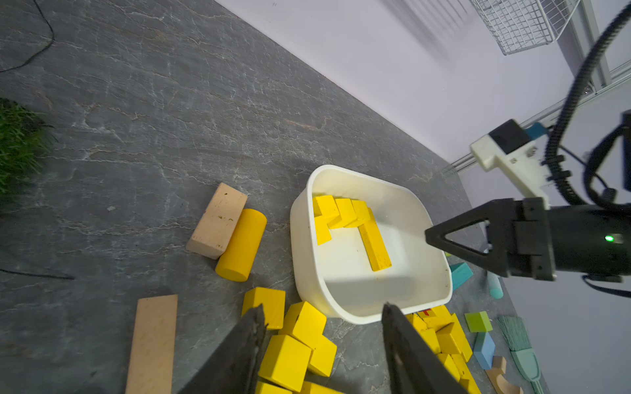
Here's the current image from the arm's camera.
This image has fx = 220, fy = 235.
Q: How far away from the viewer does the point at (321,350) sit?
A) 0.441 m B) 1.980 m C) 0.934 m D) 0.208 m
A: D) 0.208 m
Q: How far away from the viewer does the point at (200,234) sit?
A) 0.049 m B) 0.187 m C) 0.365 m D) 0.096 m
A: B) 0.187 m
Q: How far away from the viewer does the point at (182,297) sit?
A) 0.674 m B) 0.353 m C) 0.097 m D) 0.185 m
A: D) 0.185 m
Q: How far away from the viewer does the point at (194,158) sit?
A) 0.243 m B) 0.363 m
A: A) 0.243 m
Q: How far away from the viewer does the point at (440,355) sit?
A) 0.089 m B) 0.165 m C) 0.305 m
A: C) 0.305 m
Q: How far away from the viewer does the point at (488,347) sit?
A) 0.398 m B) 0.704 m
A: A) 0.398 m
